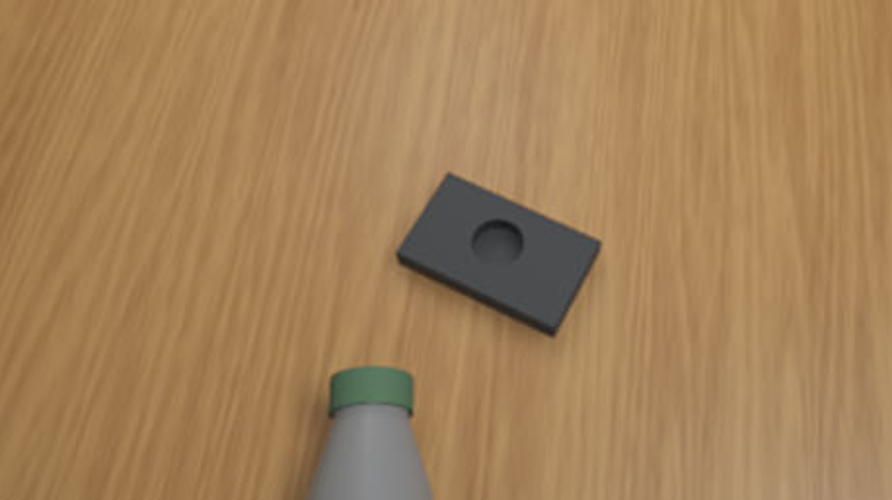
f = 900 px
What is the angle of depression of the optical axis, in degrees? 63
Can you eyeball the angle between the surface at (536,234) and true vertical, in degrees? 90
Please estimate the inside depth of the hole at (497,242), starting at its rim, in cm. 0.8
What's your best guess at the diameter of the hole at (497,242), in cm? 2.1
